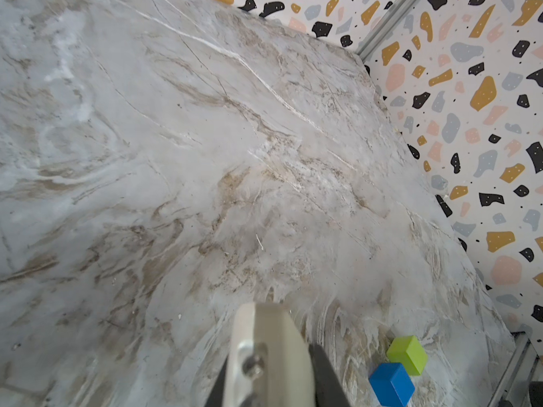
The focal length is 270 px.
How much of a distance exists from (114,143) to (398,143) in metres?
0.57

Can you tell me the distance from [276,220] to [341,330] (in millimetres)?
142

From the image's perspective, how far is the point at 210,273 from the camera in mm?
260

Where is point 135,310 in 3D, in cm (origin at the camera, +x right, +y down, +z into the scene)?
(-11.0, 8.1, 21.5)

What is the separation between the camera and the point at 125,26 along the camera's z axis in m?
0.34

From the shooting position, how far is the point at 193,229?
270 millimetres

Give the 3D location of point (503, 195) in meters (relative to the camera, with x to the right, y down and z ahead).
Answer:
(0.490, -0.016, 0.568)

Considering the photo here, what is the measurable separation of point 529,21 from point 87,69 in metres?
0.74

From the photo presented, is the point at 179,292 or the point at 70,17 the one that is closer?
the point at 179,292

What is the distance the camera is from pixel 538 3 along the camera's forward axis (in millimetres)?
505

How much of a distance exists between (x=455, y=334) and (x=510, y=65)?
1.649 feet

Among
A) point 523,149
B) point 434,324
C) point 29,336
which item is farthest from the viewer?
point 523,149

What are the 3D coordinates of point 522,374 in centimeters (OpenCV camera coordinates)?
(45.0, 28.5, 47.2)

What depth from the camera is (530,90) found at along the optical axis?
0.53 m

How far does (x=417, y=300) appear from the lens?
1.345 feet

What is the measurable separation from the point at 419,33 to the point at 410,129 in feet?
0.68

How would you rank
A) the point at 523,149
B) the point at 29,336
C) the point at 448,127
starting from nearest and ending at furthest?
the point at 29,336
the point at 523,149
the point at 448,127

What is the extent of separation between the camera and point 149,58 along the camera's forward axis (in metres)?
0.34

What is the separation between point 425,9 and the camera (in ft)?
2.10

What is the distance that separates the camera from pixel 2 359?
0.549 feet

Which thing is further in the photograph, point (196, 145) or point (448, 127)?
point (448, 127)

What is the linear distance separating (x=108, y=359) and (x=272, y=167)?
25.8 cm

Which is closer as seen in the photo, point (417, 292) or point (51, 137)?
point (51, 137)
